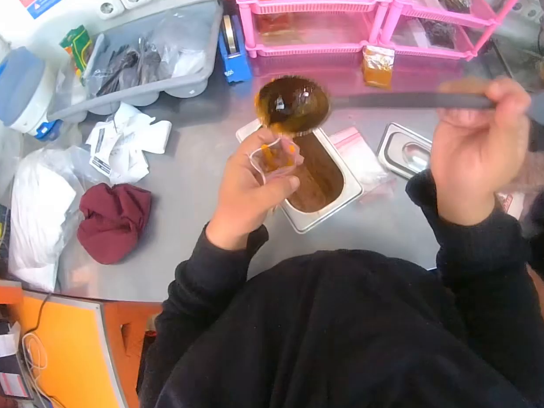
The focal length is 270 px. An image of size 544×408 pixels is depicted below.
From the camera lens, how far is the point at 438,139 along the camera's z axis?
181mm

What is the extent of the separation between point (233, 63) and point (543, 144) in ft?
2.323

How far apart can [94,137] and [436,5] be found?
88.4cm

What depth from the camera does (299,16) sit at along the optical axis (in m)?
0.588

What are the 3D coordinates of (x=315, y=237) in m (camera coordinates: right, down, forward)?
(0.094, 0.074, 0.587)

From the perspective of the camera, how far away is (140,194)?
0.504 m

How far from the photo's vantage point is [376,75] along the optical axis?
545 millimetres

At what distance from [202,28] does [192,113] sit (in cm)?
22.1

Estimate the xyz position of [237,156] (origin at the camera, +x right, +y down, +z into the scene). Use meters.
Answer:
(-0.032, -0.043, 0.246)

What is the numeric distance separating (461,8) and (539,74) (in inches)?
19.96

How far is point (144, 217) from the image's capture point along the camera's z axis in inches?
20.06

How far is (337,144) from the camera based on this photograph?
501 millimetres

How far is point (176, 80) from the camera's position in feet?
1.666

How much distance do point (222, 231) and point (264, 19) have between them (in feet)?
2.025

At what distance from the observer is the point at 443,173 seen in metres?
0.175

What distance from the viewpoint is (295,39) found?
600mm

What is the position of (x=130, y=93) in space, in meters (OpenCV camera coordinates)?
(-0.349, -0.255, 0.545)
